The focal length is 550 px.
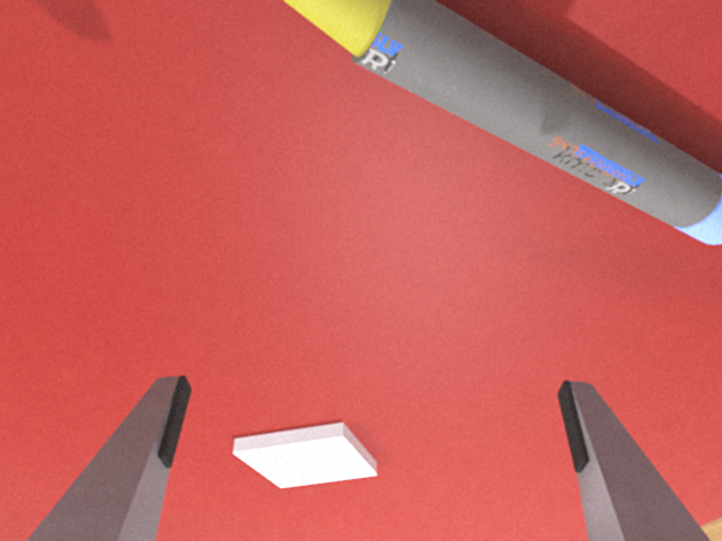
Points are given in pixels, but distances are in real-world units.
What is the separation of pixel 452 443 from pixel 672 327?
0.134 m

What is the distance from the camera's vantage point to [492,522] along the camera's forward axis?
0.427 meters

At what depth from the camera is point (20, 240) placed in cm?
16.8

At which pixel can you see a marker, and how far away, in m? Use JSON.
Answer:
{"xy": [533, 109], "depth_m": 0.114}

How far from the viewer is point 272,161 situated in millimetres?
145

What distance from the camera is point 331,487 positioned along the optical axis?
1.158ft

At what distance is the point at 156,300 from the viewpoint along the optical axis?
0.193m

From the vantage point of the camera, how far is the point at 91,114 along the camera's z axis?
0.134 metres

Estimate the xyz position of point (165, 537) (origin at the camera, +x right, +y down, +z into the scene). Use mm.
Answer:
(-153, 209, 439)

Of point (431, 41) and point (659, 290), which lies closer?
point (431, 41)

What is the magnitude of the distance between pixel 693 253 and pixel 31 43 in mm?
191

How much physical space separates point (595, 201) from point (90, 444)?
0.270m

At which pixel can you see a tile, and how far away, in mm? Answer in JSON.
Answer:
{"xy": [307, 455], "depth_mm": 289}

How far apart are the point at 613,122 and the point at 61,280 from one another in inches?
6.67

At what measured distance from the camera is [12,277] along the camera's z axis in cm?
18.2

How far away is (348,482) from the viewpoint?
34.7 centimetres

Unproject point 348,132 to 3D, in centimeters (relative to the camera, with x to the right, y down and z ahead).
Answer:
(-0.3, -3.4, 13.8)
